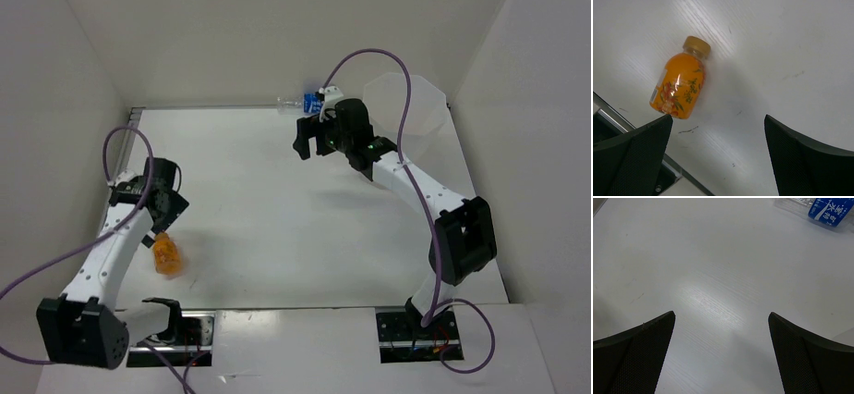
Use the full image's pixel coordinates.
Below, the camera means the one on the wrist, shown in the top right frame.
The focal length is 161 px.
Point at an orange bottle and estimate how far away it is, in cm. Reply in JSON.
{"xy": [680, 85], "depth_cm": 21.1}
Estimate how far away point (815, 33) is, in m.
0.27
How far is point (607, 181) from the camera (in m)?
0.07
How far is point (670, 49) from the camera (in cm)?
26.1
